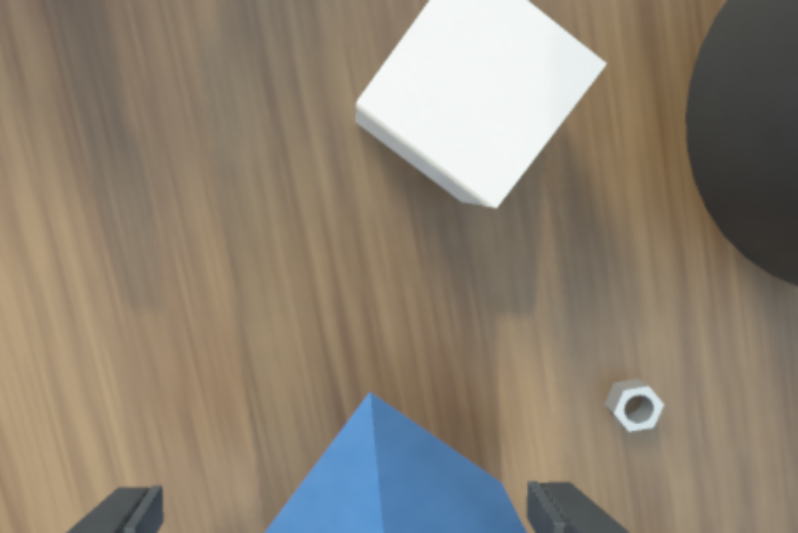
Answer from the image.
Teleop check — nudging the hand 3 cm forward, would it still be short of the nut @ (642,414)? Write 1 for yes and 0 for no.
0

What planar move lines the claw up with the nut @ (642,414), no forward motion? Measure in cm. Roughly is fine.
right 7 cm, then up 1 cm

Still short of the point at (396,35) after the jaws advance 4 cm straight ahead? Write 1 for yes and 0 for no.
0

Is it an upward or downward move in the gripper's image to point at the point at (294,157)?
up

